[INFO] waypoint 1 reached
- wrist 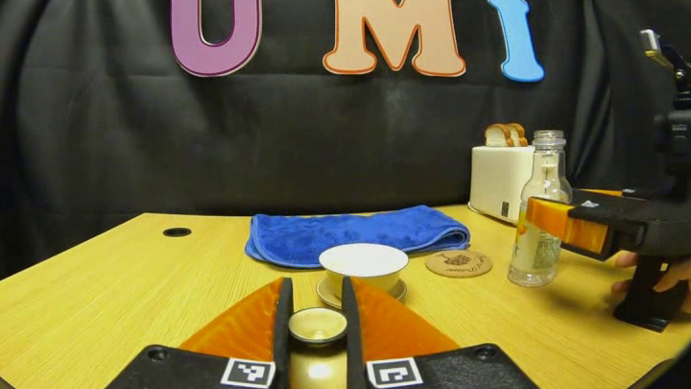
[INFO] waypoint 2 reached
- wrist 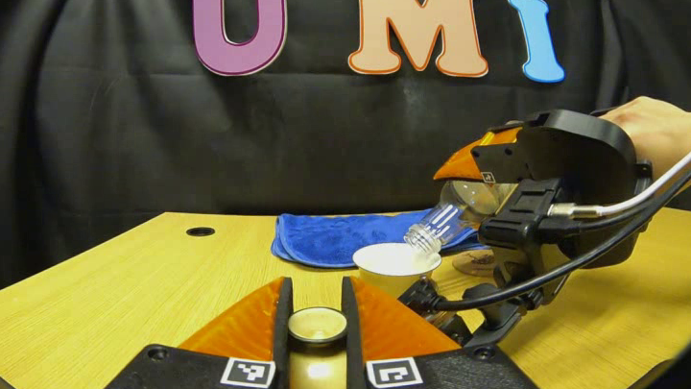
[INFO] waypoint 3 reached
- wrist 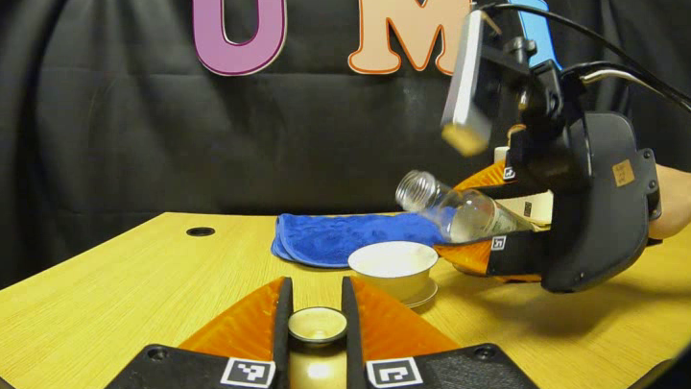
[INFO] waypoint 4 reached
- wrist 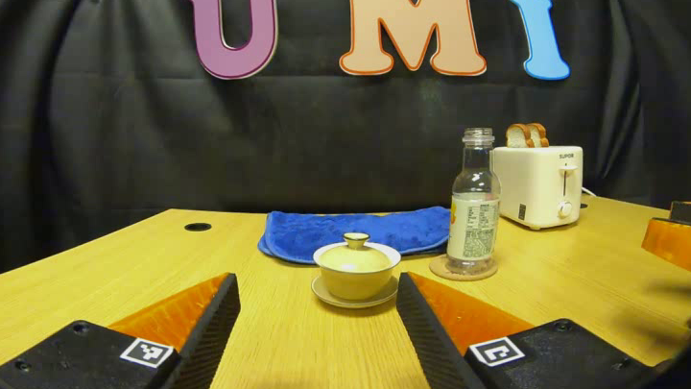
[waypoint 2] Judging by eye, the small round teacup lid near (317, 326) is 11.7 cm from the camera.
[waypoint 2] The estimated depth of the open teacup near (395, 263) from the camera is 28.4 cm.
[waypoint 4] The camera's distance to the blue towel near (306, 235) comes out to 44.3 cm.
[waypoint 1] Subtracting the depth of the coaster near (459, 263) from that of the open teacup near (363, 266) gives -10.2 cm.
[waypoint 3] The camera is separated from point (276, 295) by 13.7 cm.
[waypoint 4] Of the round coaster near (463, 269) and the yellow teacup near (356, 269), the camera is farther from the round coaster.
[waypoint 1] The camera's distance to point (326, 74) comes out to 58.7 cm.
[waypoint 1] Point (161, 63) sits 52.6 cm from the camera.
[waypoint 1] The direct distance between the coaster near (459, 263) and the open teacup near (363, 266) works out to 16.9 cm.
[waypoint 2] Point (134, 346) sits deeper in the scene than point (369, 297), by 3.4 cm.
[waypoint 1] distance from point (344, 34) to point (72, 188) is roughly 74.1 cm
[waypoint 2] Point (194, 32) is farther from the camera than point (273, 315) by 40.7 cm.
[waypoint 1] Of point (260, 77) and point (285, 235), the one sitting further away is point (260, 77).
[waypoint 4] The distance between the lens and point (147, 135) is 61.1 cm.
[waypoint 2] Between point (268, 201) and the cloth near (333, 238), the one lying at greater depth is point (268, 201).
